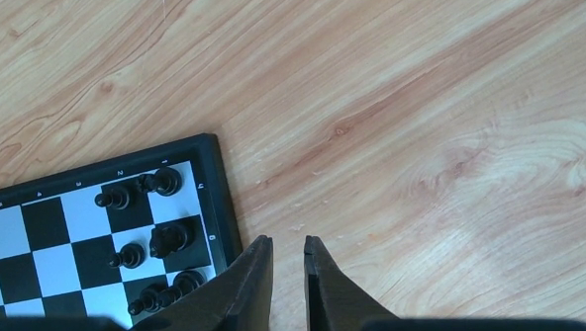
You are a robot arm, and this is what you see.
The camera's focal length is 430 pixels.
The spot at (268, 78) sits 10.4 in from the camera.
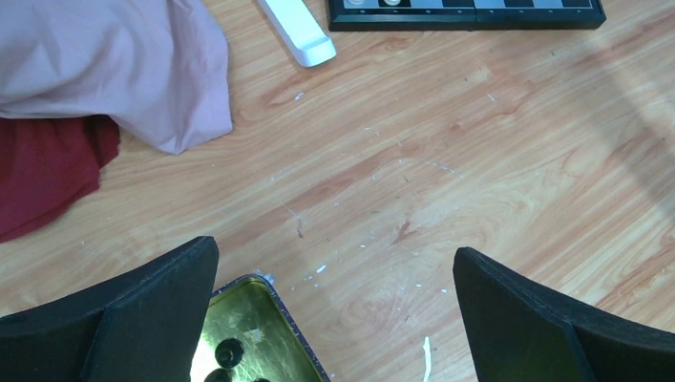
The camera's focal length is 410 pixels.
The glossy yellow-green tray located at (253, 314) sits 11.9 in from the camera.
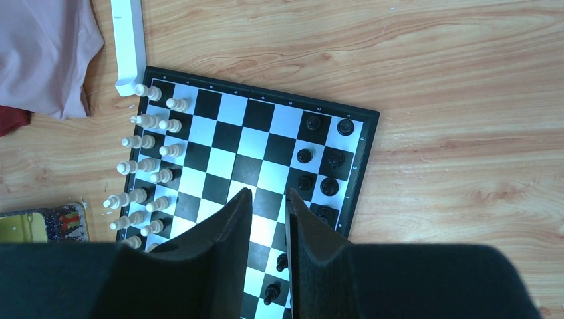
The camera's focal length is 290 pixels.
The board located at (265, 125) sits 12.6 in from the camera.
